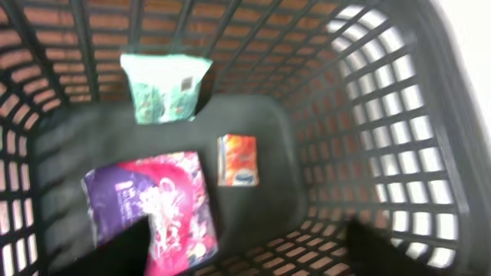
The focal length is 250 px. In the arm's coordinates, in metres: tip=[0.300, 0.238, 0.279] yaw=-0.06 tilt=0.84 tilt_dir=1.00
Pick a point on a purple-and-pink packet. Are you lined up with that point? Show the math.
Purple-and-pink packet: pixel (153, 207)
Going straight down, the gripper lands at: (156, 209)
Gap right in the picture ≈ -0.003 m
Gap up in the picture ≈ 0.003 m
Picture right, in the arm's axes = (cos(yaw), sin(yaw)) = (cos(-0.06), sin(-0.06)) = (0.998, -0.060)
Picture up, in the arm's axes = (-sin(yaw), cos(yaw)) = (0.060, 0.998)
Move = gap right × picture right + gap up × picture up = -0.003 × (0.998, -0.060) + 0.003 × (0.060, 0.998) = (-0.003, 0.003) m
New position = tip + move = (0.300, 0.238) + (-0.003, 0.003) = (0.297, 0.241) m
Length of the move = √((-0.003)² + 0.003²) = 0.004 m
Lined up (within 0.02 m)? 0.004 < 0.02, so yes
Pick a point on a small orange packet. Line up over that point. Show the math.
Small orange packet: pixel (235, 159)
Going straight down, the gripper lands at: (156, 209)
Gap right in the picture ≈ 0.107 m
Gap up in the picture ≈ 0.068 m
Picture right, in the arm's axes = (cos(yaw), sin(yaw)) = (cos(-0.06), sin(-0.06)) = (0.998, -0.060)
Picture up, in the arm's axes = (-sin(yaw), cos(yaw)) = (0.060, 0.998)
Move = gap right × picture right + gap up × picture up = 0.107 × (0.998, -0.060) + 0.068 × (0.060, 0.998) = (0.111, 0.061) m
New position = tip + move = (0.300, 0.238) + (0.111, 0.061) = (0.411, 0.299) m
Length of the move = √(0.111² + 0.061²) = 0.127 m
Lined up to begin with (within 0.02 m)? 0.127 ≥ 0.02, so no
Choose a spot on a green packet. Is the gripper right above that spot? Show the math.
Green packet: pixel (166, 87)
Going straight down, the gripper lands at: (156, 209)
Gap right in the picture ≈ -0.008 m, ignoring height (the point only appears right of the landing spot because of the viewpoint)
Gap up in the picture ≈ 0.124 m
Picture right, in the arm's axes = (cos(yaw), sin(yaw)) = (cos(-0.06), sin(-0.06)) = (0.998, -0.060)
Picture up, in the arm's axes = (-sin(yaw), cos(yaw)) = (0.060, 0.998)
Move = gap right × picture right + gap up × picture up = -0.008 × (0.998, -0.060) + 0.124 × (0.060, 0.998) = (-0.001, 0.124) m
New position = tip + move = (0.300, 0.238) + (-0.001, 0.124) = (0.299, 0.362) m
Length of the move = √((-0.001)² + 0.124²) = 0.124 m
Lined up (within 0.02 m)? 0.124 ≥ 0.02, so no
